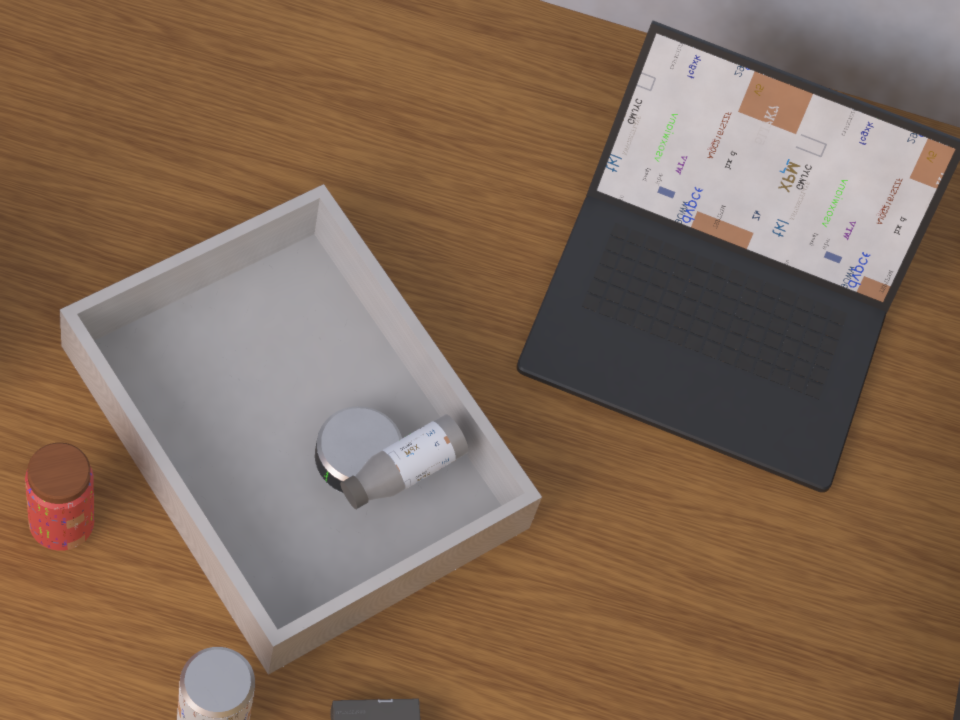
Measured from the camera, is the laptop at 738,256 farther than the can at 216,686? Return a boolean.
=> true
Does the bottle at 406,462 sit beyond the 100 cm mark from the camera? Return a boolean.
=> true
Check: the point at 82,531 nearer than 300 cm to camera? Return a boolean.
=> true
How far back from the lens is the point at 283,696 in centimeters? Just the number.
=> 213
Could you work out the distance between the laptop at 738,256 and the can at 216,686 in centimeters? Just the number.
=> 77
